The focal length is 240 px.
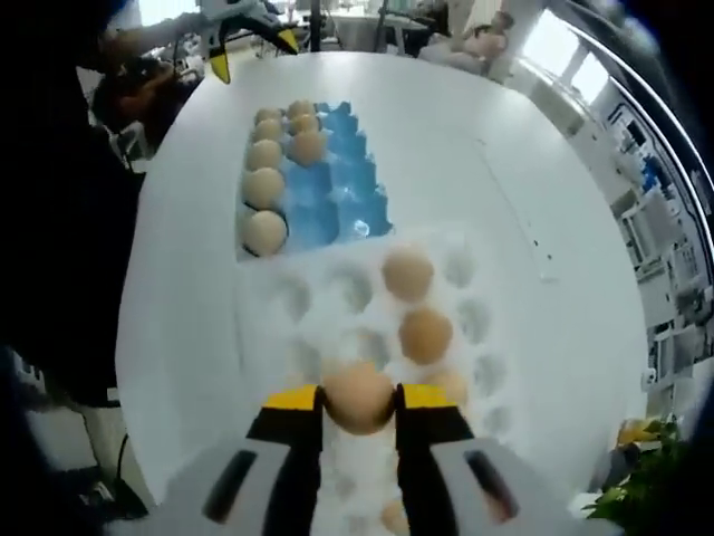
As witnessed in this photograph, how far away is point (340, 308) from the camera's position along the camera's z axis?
0.579ft

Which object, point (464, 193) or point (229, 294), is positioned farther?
point (464, 193)

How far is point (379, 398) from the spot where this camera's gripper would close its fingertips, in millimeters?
37

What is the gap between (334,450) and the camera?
0.459 feet

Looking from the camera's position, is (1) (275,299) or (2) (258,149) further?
(2) (258,149)

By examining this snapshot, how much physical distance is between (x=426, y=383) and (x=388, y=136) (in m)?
0.31

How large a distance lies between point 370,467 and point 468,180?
347mm

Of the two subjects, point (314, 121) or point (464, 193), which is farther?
point (464, 193)

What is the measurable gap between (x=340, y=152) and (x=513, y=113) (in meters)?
0.59

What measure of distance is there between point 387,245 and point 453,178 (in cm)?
16.8

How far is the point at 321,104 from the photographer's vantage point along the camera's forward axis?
10.58 inches

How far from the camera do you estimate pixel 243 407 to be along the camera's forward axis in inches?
6.37

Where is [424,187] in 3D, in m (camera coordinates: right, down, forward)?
(0.080, -0.107, 0.266)

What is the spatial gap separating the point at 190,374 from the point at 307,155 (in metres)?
0.24

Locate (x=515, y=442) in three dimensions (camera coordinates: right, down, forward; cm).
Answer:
(17.7, 19.0, 16.8)

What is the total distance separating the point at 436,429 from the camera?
0.218 feet

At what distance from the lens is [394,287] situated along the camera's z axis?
18.3cm

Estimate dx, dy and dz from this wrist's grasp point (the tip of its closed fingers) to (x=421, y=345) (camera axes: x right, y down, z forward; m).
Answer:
(0.035, -0.003, 0.037)

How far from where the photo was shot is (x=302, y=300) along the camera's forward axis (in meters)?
0.17

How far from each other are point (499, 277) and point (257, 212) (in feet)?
0.86

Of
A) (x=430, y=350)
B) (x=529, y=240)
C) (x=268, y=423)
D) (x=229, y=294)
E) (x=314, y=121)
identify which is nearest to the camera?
(x=268, y=423)

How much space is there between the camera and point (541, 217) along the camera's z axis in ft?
0.94

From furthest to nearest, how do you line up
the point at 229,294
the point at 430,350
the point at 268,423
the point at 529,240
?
the point at 529,240 > the point at 229,294 > the point at 430,350 > the point at 268,423

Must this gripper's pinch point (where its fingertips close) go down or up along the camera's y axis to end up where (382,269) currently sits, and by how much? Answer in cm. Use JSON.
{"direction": "up", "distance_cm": 5.9}

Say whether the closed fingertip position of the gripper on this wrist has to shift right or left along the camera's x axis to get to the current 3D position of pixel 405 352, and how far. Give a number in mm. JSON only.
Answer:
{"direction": "right", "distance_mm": 24}

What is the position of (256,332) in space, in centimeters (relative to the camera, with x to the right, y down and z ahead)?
(-7.9, 4.4, 16.4)

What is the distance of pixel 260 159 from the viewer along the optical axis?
0.20 m
